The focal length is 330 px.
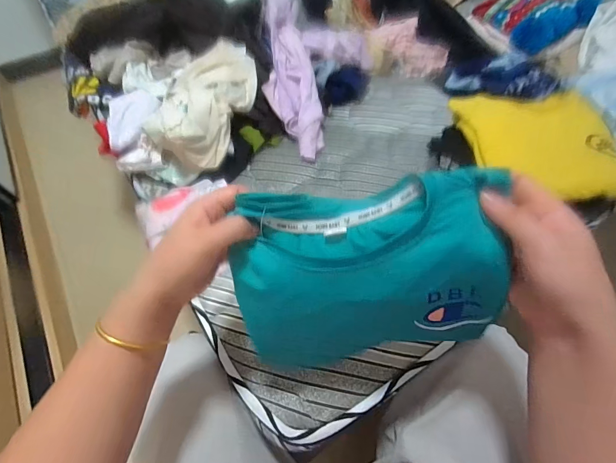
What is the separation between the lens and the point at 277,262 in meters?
0.309

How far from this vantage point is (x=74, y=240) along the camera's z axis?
4.908 ft

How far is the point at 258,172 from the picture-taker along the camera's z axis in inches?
24.50

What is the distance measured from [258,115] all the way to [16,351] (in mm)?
880

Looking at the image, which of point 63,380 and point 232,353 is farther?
point 232,353

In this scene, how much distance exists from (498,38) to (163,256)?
2.945 feet

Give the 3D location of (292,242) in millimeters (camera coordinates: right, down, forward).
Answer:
(-15, 10, 304)

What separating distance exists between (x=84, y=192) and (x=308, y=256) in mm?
1587

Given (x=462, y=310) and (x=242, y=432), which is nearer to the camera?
(x=462, y=310)

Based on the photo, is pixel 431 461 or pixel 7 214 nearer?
pixel 431 461

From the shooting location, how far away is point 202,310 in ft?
1.626

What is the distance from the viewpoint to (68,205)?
1466 mm

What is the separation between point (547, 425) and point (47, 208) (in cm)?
173.9

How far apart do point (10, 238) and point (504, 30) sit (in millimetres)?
1623

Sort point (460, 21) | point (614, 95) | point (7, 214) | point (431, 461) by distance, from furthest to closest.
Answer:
point (7, 214)
point (460, 21)
point (614, 95)
point (431, 461)

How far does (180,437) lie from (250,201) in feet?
1.069

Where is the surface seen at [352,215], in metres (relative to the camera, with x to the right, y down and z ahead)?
(0.039, -0.014, 0.291)

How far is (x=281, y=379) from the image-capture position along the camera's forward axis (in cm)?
44.6

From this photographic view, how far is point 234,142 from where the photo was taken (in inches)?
24.88

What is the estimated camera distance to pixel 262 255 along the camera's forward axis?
1.032ft

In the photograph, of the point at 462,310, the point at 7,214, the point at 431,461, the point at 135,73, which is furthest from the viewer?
the point at 7,214

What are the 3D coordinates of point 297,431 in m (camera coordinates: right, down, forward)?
(-0.013, 0.249, 0.410)

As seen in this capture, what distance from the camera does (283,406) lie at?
42.0cm
